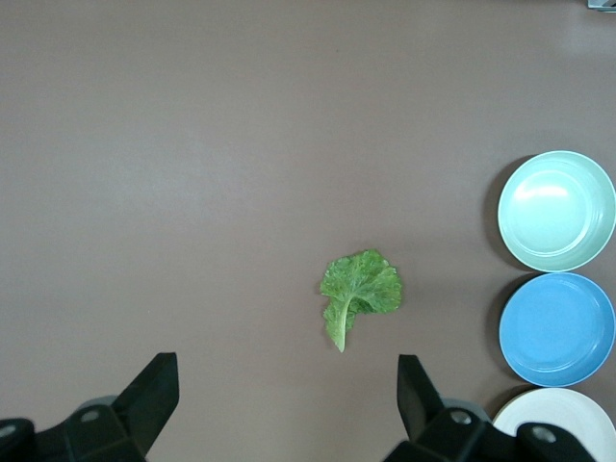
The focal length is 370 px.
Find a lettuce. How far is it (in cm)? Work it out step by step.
Position in the image: (360, 283)
Opposite edges: (323, 317), (390, 264)
Apparent size = sqrt((390 - 323)**2 + (317 - 264)**2) = 85 px
Physical size ~ 14.3 cm
Distance from the camera = focal length * physical size / apparent size = 370 * 14.3 / 85 = 62.2 cm
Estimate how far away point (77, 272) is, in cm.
62.3
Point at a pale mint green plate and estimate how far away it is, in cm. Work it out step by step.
Position in the image: (556, 206)
Opposite edges: (556, 151), (556, 270)
Apparent size = 270 - 151 = 119 px
Physical size ~ 19.6 cm
Distance from the camera = focal length * physical size / apparent size = 370 * 19.6 / 119 = 60.9 cm
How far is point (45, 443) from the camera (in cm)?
10.3
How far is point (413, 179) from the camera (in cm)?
62.2
